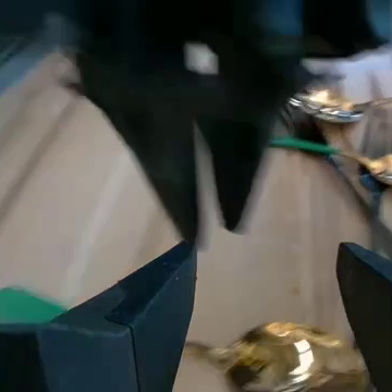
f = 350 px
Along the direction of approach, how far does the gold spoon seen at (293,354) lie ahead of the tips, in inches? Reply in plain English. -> The gripper's remaining advance to be level with the gold spoon seen at (293,354) is 0.9 in.
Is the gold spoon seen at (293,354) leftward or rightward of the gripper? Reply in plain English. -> In this image, the gold spoon seen at (293,354) sits on the gripper's right.
